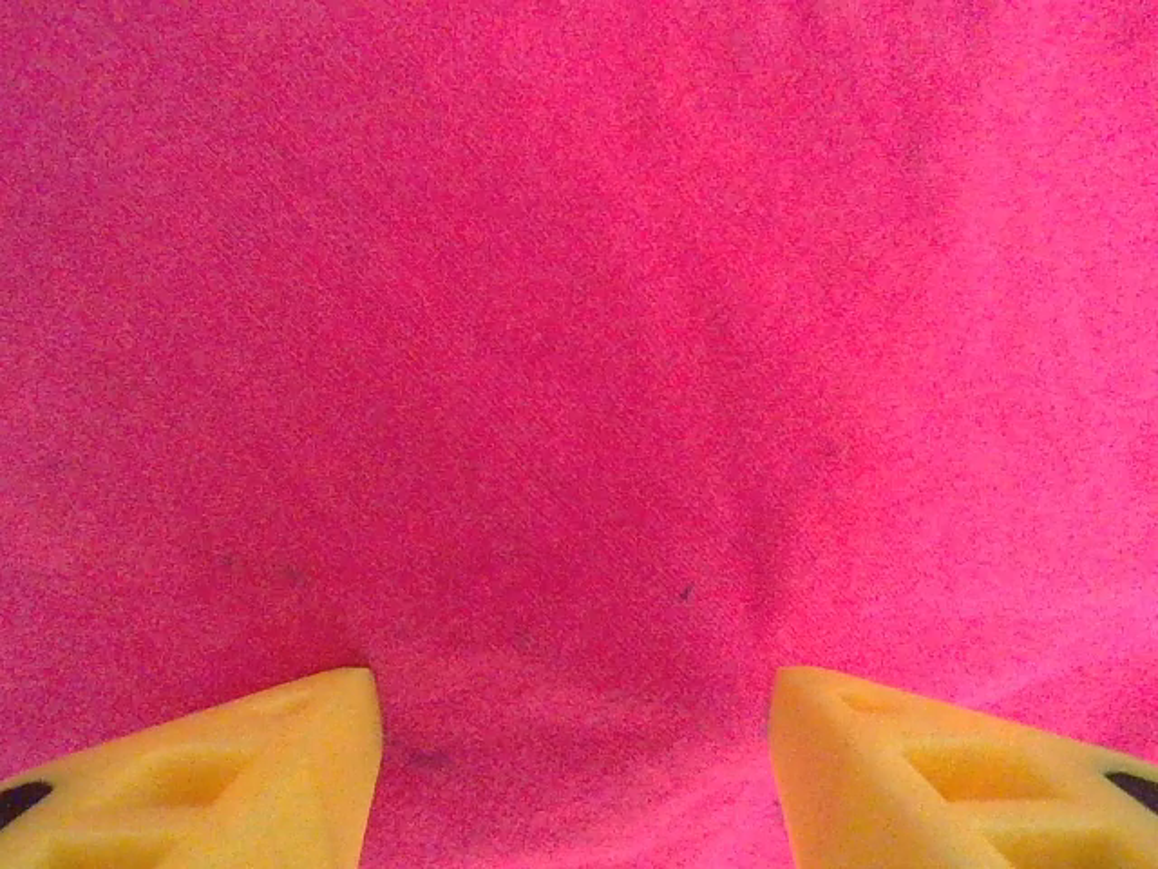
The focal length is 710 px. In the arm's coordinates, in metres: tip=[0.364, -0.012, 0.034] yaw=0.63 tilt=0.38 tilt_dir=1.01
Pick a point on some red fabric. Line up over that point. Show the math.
Red fabric: pixel (572, 366)
Spot straight below the gripper: (548, 660)
Error right in the picture ≈ 0.004 m
Error up in the picture ≈ 0.041 m
Picture right, in the arm's axes = (cos(yaw), sin(yaw)) = (cos(0.63), sin(0.63)) = (0.808, 0.589)
Picture up, in the arm's axes = (-sin(yaw), cos(yaw)) = (-0.589, 0.808)
Move = error right * picture right + error up * picture up = 0.004 * (0.808, 0.589) + 0.041 * (-0.589, 0.808) = (-0.021, 0.035) m
New position = tip + move = (0.364, -0.012) + (-0.021, 0.035) = (0.343, 0.023) m
Distance to move = sqrt((-0.021)^2 + 0.035^2) = 0.041 m
Lined up to begin with (within 0.02 m)? 0.041 >= 0.02, so no
